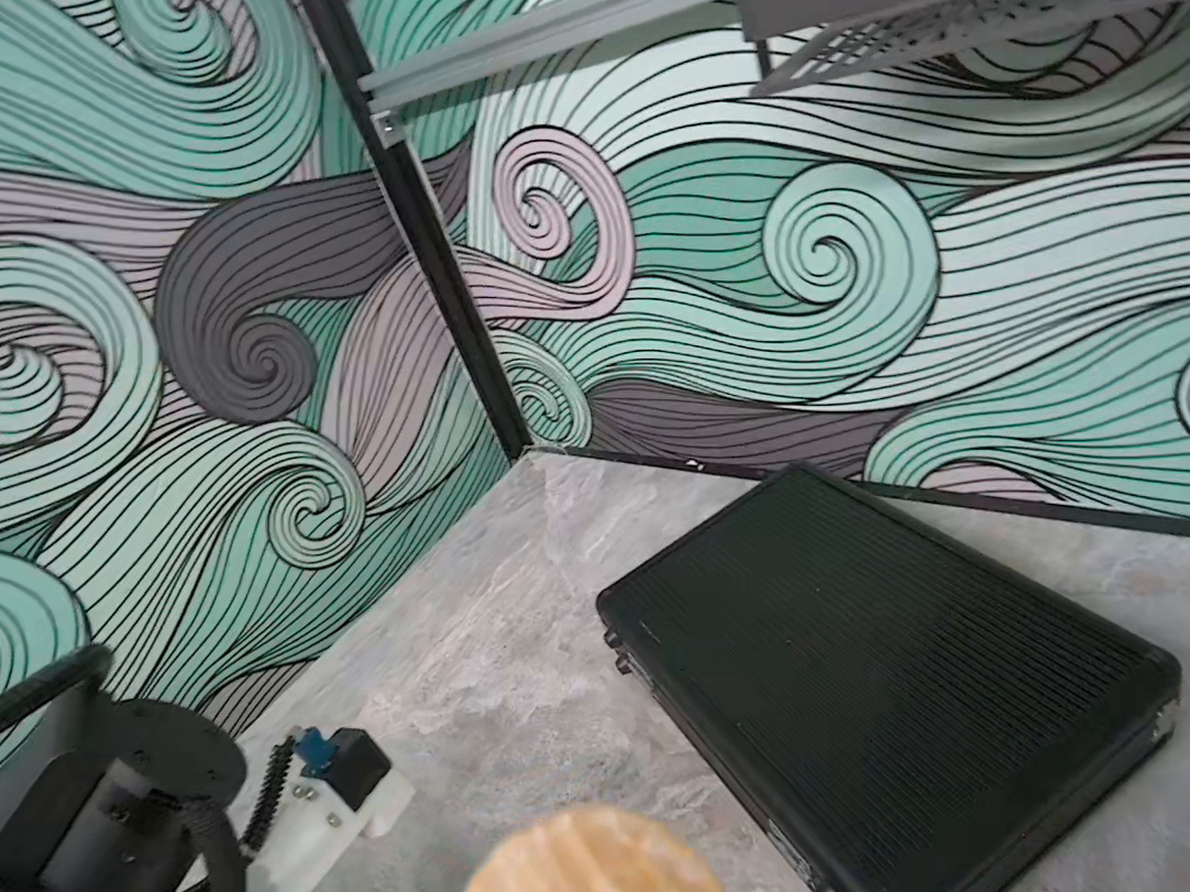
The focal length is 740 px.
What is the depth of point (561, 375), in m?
0.885
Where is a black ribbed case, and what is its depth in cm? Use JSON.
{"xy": [907, 703], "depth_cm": 41.3}
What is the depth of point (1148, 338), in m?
0.506
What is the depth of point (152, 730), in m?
0.281
